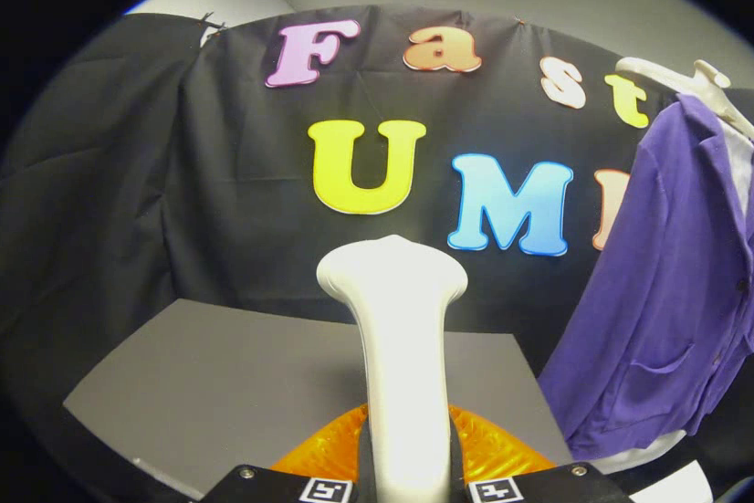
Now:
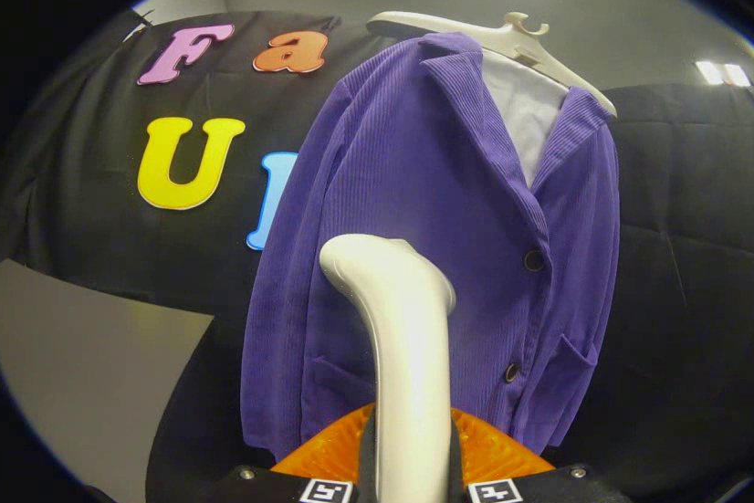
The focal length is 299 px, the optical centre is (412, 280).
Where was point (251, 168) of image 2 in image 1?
[440, 170]
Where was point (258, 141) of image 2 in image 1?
[442, 143]
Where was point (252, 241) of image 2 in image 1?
[453, 241]
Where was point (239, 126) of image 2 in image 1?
[419, 128]
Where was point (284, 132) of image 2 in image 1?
[466, 132]
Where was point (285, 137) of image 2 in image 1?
[468, 137]
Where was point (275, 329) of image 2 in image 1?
[618, 346]
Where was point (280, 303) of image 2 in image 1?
[626, 328]
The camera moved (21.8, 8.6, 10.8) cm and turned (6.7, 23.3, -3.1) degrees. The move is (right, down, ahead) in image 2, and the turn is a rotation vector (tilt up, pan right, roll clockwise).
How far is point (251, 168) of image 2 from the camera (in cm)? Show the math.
In image 1: (440, 170)
Lens distortion: too large to triangulate
Estimated depth: about 66.1 cm
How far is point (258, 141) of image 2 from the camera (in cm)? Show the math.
In image 1: (442, 143)
Lens distortion: too large to triangulate
Estimated depth: about 64.9 cm
